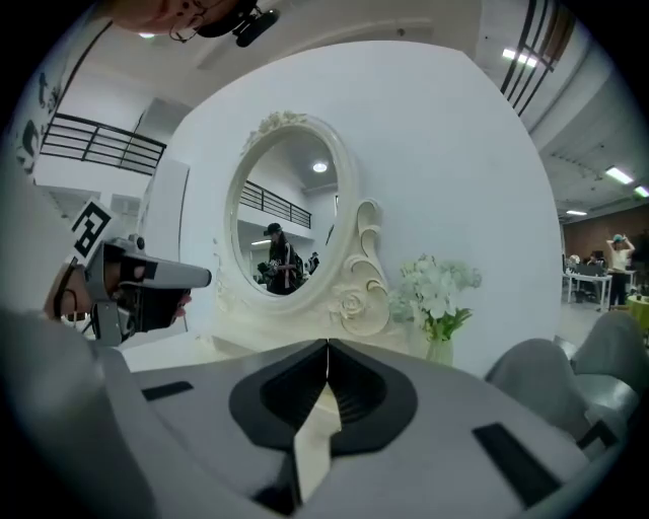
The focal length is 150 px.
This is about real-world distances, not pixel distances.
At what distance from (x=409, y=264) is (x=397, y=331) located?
0.508ft

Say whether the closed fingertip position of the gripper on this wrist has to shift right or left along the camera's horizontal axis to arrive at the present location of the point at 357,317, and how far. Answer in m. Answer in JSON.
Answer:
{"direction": "right", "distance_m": 0.075}

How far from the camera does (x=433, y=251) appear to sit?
299 millimetres

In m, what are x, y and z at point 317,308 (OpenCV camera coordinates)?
(-0.022, 0.119, 0.376)

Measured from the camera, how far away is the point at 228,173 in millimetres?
534

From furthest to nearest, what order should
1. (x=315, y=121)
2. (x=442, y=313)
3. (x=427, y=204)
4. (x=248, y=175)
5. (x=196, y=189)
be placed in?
(x=196, y=189), (x=248, y=175), (x=315, y=121), (x=427, y=204), (x=442, y=313)

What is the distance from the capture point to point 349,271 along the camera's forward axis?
0.338 meters

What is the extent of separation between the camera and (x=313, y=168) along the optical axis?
0.425 meters

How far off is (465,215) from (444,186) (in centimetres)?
8.6

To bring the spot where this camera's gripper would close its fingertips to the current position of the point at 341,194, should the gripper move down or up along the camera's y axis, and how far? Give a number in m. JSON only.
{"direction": "up", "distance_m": 0.210}

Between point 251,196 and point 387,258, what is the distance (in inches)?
21.39

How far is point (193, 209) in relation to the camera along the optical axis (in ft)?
2.413

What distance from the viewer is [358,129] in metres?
0.361

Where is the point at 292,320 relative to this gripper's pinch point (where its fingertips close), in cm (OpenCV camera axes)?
(-8.9, 11.3, 30.1)

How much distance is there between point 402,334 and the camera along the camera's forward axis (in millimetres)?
297

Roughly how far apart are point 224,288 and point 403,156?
72.6cm

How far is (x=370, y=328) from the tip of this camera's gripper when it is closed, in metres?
0.256

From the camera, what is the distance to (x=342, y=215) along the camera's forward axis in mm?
338

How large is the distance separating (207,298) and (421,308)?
0.825 meters

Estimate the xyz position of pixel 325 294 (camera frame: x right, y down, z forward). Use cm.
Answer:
(-0.4, 7.9, 36.3)

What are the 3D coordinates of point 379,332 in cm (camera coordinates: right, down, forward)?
(11.7, 15.8, 31.1)

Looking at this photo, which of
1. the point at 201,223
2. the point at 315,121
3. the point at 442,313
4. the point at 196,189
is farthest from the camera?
the point at 196,189

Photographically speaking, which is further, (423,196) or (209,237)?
(209,237)

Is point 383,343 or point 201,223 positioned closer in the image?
point 383,343

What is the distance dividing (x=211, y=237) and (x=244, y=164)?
340 mm

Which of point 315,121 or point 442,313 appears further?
point 315,121

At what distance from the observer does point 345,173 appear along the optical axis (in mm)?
334
